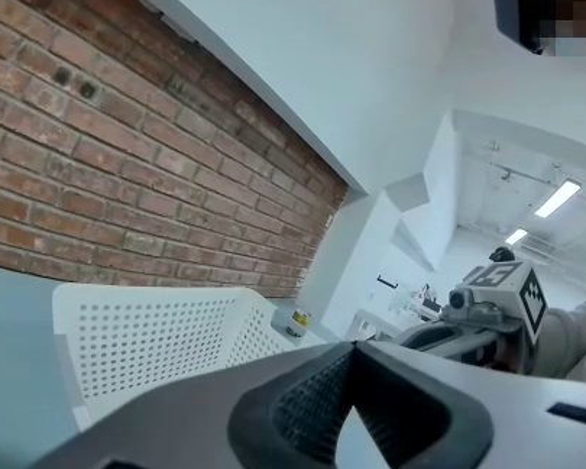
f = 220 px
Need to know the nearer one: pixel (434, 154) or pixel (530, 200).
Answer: Pixel (434, 154).
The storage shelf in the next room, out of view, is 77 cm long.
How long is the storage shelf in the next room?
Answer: 77 cm
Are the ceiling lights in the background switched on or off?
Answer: Switched on
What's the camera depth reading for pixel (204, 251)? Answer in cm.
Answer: About 77.5 centimetres.
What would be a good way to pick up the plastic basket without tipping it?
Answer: Grip opposite rims and keep it level
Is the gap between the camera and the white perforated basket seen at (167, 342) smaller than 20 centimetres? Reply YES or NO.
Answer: NO.
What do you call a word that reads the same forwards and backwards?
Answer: A palindrome
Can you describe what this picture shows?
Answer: A tilted view past dark gripper fingers shows a white basket with holes beside a brick wall, with a bright white room and another robotic device on the right.
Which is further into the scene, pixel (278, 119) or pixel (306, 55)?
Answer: Pixel (278, 119).
